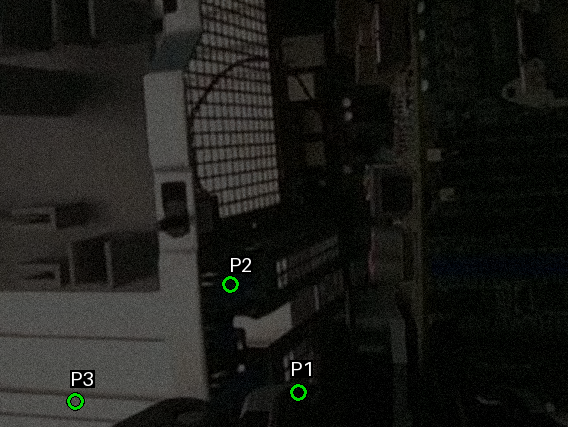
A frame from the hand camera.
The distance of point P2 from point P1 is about 17.7 centimetres.
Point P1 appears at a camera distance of 11.6 centimetres.
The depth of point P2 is 29.1 centimetres.
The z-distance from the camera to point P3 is 50.2 centimetres.
